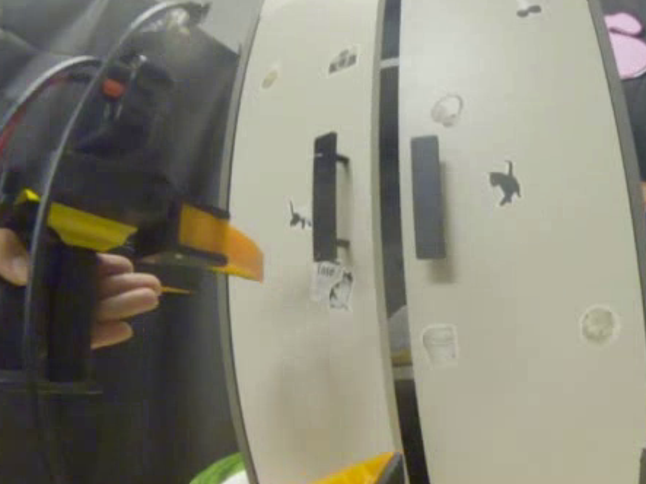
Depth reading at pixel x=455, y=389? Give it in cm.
approx. 37.0 centimetres
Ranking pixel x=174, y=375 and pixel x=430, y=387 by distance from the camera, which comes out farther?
pixel x=174, y=375
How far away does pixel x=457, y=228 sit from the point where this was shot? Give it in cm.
approx. 40.0 centimetres
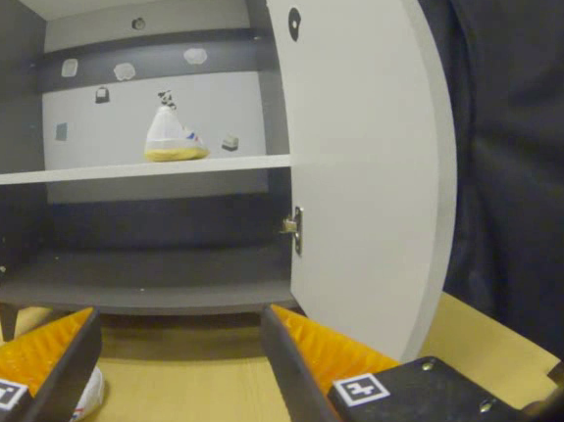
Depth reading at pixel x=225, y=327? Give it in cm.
approx. 43.5 centimetres
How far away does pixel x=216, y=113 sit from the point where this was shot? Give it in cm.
approx. 57.0 centimetres
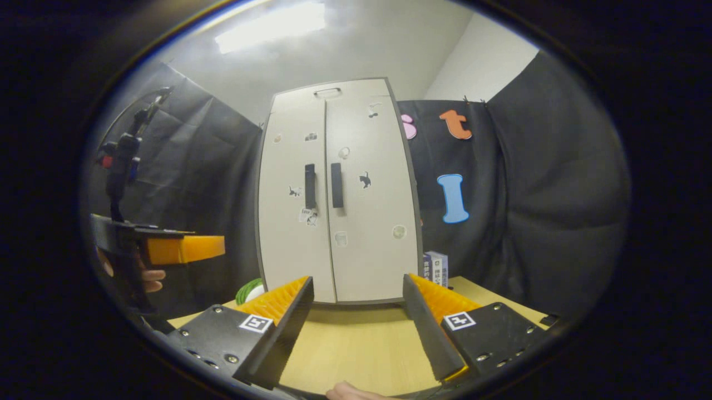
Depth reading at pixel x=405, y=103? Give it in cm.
approx. 86.9 centimetres
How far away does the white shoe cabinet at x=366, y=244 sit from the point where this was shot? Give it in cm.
approx. 41.4 centimetres
